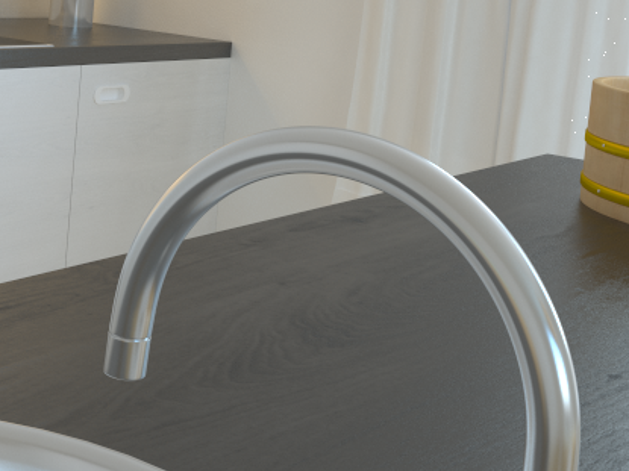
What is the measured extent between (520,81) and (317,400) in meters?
2.18

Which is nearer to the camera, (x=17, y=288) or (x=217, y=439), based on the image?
(x=217, y=439)

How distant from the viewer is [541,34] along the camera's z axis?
2862mm

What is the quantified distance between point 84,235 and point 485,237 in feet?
8.89

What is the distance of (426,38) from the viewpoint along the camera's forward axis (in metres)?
3.03

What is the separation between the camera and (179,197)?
40 cm

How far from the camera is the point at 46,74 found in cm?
278

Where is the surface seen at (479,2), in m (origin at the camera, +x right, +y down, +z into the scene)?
(0.36, -0.51, 2.96)

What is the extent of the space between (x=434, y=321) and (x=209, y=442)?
321mm

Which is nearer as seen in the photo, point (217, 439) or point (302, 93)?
point (217, 439)

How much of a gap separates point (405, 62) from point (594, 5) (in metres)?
0.46

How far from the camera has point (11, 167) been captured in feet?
9.01

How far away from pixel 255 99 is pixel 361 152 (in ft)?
9.92

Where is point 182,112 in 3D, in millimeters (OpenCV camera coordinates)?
(-319, -295, 3254)

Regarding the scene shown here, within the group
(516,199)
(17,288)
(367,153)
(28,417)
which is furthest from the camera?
(516,199)

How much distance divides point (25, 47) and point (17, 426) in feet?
6.97

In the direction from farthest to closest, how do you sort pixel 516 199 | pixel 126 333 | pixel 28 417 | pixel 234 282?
pixel 516 199
pixel 234 282
pixel 28 417
pixel 126 333

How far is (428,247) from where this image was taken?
4.12 ft

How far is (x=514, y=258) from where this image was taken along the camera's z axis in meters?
0.36

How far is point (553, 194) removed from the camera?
161 centimetres

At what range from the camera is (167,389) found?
80cm

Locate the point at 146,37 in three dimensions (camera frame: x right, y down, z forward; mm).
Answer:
(-413, -487, 3282)
